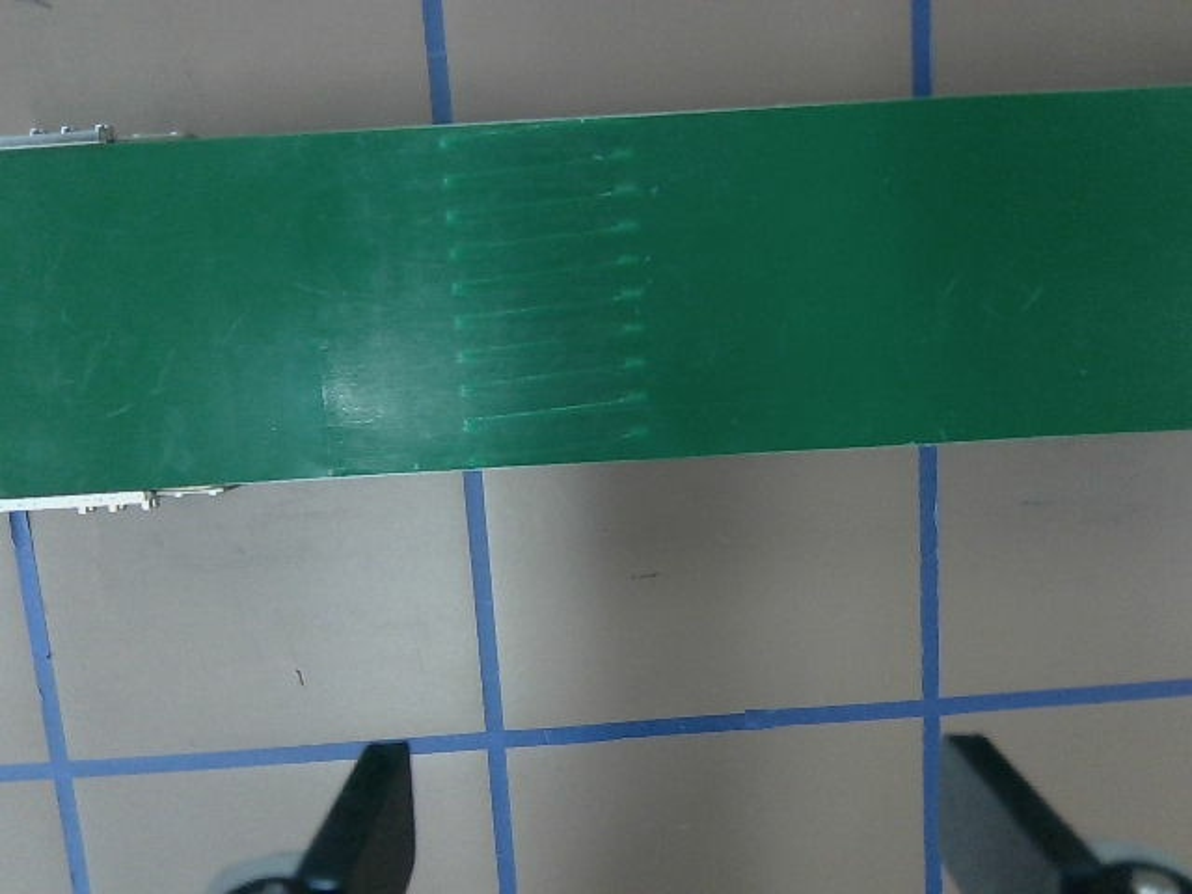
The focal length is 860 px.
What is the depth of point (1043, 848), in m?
0.110
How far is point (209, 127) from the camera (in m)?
0.431
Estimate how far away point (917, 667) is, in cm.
47.2
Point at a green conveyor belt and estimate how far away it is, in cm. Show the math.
Location: (585, 289)
Opposite edges: (586, 120), (605, 459)
Size in the image = √((605 - 586)² + (459 - 120)²) = 340 px
Actual size ≈ 14.6 cm
Depth = focal length · actual size / size in the image = 860 · 14.6 / 340 = 36.9 cm
